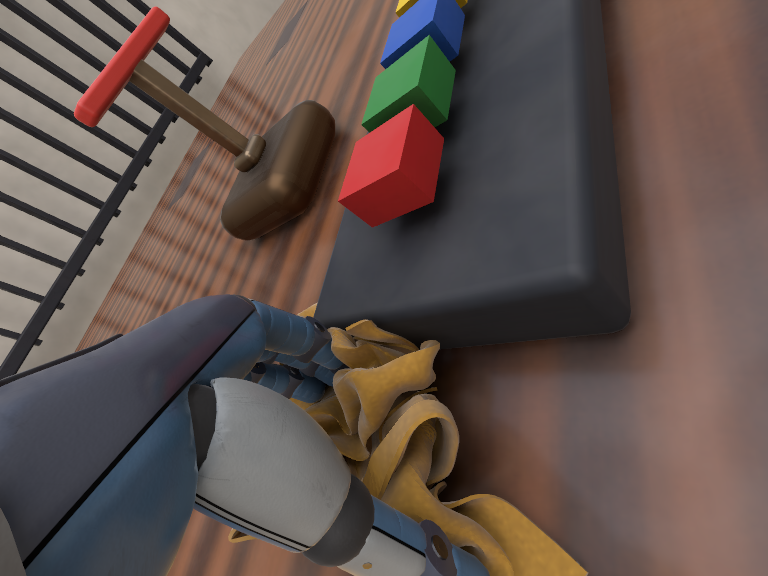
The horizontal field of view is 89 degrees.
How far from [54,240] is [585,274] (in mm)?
2552

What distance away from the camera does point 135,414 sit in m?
0.060

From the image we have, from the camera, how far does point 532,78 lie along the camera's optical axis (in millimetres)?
141

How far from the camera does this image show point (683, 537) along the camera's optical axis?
0.089m

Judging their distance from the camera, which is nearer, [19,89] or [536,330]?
[536,330]

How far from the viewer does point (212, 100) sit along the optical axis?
274.1 centimetres

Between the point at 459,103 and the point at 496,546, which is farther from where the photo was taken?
the point at 459,103

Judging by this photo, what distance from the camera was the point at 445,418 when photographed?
0.117 metres

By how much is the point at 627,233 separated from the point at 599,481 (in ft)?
0.257

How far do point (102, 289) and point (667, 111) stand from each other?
2.514m

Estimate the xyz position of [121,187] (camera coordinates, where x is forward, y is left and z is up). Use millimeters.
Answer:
(2049, 1385, 530)

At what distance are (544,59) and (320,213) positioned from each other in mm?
205

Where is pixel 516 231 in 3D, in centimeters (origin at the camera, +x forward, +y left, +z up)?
(11.4, -3.9, 1.7)

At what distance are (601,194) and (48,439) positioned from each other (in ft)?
0.439

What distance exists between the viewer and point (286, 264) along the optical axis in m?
0.314

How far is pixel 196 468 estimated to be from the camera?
0.067m

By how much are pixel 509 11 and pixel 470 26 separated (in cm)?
2.5

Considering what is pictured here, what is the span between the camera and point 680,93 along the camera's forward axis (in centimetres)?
13.9

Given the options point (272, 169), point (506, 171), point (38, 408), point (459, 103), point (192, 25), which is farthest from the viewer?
point (192, 25)

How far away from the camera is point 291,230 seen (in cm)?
34.0

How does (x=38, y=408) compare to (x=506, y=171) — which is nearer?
(x=38, y=408)

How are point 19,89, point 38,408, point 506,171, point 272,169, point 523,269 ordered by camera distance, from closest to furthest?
point 38,408, point 523,269, point 506,171, point 272,169, point 19,89

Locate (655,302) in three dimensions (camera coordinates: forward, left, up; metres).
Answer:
(0.114, -0.080, -0.004)
